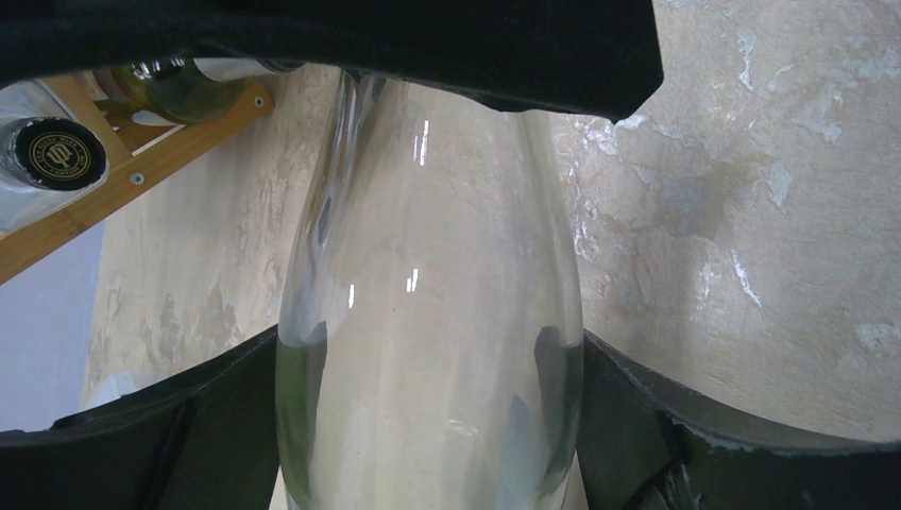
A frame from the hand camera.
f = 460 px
Q1. Estimate the straight-line distance from the gripper tips to the wine bottle at column 54, row 167.
A1. 6.3 in

